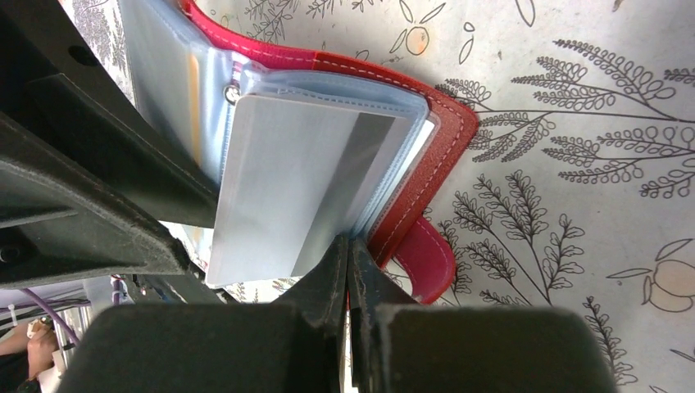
For my depth test, please say which of pixel [656, 59] and pixel [302, 222] is the farther object. -> pixel [302, 222]
how far away is pixel [365, 187] from the camera in this shot
I need it in centimetres. Just the number. -> 12.4
What depth does the camera see pixel [411, 278] at? I need it in centimetres. Just the number. -> 13.5
Which one is less deep in the scene, pixel [548, 179] or pixel [433, 301]? -> pixel [548, 179]
From pixel [259, 269], how far is pixel [656, 59]? I need it in centimetres. Just the number. -> 13.5
Give me the range from the camera to pixel [259, 269]. I need it in centimetres. Just the number. -> 13.9
